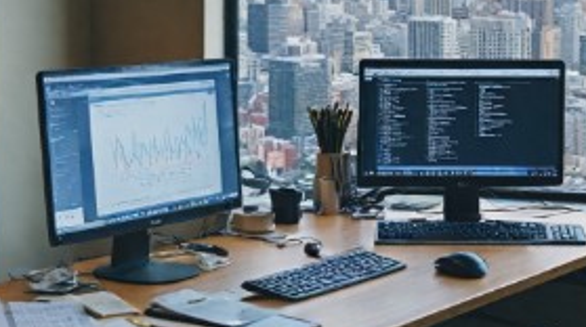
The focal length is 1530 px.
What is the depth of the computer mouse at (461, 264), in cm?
363.5
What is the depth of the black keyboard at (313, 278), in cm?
355.1
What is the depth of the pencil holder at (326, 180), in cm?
437.9
